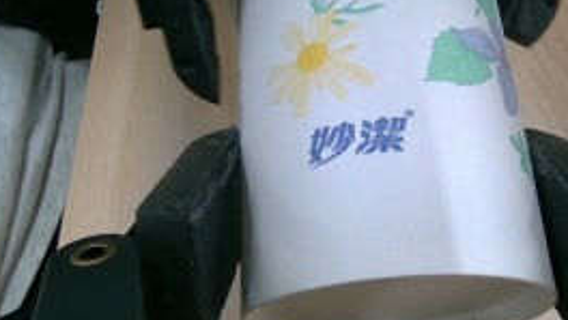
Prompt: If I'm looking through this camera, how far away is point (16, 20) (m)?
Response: Depth: 0.301 metres.

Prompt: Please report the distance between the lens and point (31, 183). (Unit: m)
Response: It's about 0.230 metres away.

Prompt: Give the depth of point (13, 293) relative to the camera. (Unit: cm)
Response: Depth: 20.9 centimetres.

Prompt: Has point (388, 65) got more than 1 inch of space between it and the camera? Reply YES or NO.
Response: YES

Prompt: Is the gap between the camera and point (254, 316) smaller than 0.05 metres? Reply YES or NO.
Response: NO

